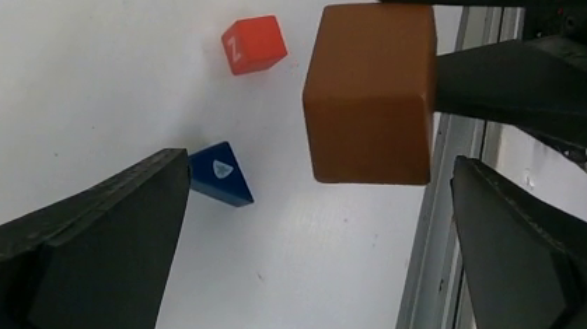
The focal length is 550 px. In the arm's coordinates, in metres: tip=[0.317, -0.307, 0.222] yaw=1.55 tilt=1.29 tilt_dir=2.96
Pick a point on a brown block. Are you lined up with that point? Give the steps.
Brown block: pixel (369, 94)
Going straight down, the gripper lands at: (316, 167)
Gap right in the image ≈ -0.001 m
Gap up in the image ≈ 0.011 m
Image right, in the arm's axes = (cos(yaw), sin(yaw)) = (cos(1.55), sin(1.55)) = (0.021, 1.000)
Image up, in the arm's axes = (-sin(yaw), cos(yaw)) = (-1.000, 0.021)
Move = gap right · image right + gap up · image up = -0.001 · (0.021, 1.000) + 0.011 · (-1.000, 0.021) = (-0.011, -0.001) m
Goal = tip + move = (0.317, -0.307) + (-0.011, -0.001) = (0.306, -0.308) m
Length of the move = √((-0.011)² + (-0.001)²) = 0.011 m
Lined up (within 0.02 m)? 0.011 < 0.02, so yes
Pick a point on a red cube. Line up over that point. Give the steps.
Red cube: pixel (252, 44)
Going straight down, the gripper lands at: (316, 167)
Gap right in the image ≈ 0.039 m (measured in the arm's xy plane; from this camera angle, the point appears left of the landing spot)
Gap up in the image ≈ 0.125 m
Image right, in the arm's axes = (cos(yaw), sin(yaw)) = (cos(1.55), sin(1.55)) = (0.021, 1.000)
Image up, in the arm's axes = (-sin(yaw), cos(yaw)) = (-1.000, 0.021)
Move = gap right · image right + gap up · image up = 0.039 · (0.021, 1.000) + 0.125 · (-1.000, 0.021) = (-0.124, 0.042) m
Goal = tip + move = (0.317, -0.307) + (-0.124, 0.042) = (0.193, -0.265) m
Length of the move = √((-0.124)² + 0.042²) = 0.131 m
Lined up already (within 0.02 m)? 0.131 ≥ 0.02, so no
